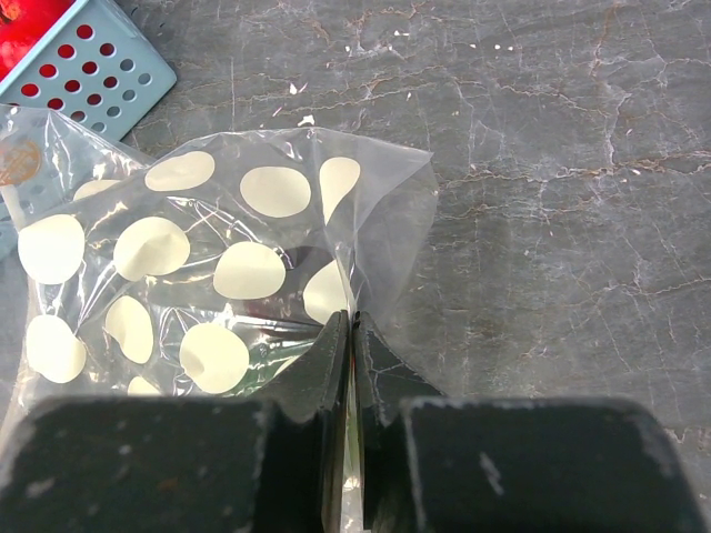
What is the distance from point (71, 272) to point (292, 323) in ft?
0.296

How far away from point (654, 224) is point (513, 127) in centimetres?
8.6

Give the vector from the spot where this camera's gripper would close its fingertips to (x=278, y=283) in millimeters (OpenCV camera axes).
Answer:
(-28, -11, 19)

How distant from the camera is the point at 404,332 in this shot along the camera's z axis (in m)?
0.232

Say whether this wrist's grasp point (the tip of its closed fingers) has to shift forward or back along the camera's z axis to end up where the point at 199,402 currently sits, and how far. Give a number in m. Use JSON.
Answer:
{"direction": "back", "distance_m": 0.115}

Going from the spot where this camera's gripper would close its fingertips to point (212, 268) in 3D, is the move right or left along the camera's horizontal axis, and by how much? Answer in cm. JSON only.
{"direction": "left", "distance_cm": 5.5}

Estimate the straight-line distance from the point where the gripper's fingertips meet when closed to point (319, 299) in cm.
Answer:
1.9

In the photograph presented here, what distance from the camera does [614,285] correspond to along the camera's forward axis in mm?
210

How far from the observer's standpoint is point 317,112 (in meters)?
0.268

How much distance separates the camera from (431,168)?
0.243 meters

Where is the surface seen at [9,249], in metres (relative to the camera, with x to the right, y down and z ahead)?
(-0.249, -0.013, 0.308)

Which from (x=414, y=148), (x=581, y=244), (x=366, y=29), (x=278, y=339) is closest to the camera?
(x=278, y=339)

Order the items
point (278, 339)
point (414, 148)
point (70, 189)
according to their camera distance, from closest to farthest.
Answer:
1. point (278, 339)
2. point (70, 189)
3. point (414, 148)

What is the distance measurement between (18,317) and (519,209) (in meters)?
0.339

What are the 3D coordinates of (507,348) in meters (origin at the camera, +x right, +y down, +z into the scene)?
(0.076, 0.040, 0.218)

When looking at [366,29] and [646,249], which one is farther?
[366,29]

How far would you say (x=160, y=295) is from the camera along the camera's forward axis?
0.564 ft

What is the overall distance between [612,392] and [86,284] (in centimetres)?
23.6

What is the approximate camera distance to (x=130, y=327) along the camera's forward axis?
0.172m

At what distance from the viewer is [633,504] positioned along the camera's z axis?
2.9 centimetres

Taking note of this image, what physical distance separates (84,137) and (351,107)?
0.472 ft

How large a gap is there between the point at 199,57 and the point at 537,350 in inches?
11.25

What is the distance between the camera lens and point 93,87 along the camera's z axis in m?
0.257

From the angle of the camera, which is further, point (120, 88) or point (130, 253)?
point (120, 88)

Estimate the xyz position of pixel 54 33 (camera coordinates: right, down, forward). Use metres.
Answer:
(-0.154, -0.120, 0.220)

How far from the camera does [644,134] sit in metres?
0.217

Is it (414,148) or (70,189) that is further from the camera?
(414,148)
